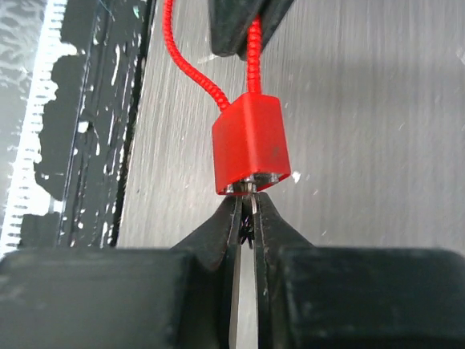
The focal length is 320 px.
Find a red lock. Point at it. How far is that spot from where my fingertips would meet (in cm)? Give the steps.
Where the fingertips would meet: at (247, 197), depth ≈ 14.9 cm
Red lock: at (252, 164), depth ≈ 10.6 cm
Ahead = object depth - fingertip depth = 10.6 - 14.9 = -4.3 cm
Right of the fingertips ≈ 0.2 cm
Down from the fingertips ≈ -1.6 cm
Distance = sqrt(ahead^2 + right^2 + down^2) = sqrt((-4.3)^2 + 0.2^2 + (-1.6)^2) = 4.6 cm
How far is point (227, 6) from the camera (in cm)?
13.0
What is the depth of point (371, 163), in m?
0.350
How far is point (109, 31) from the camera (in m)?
0.385
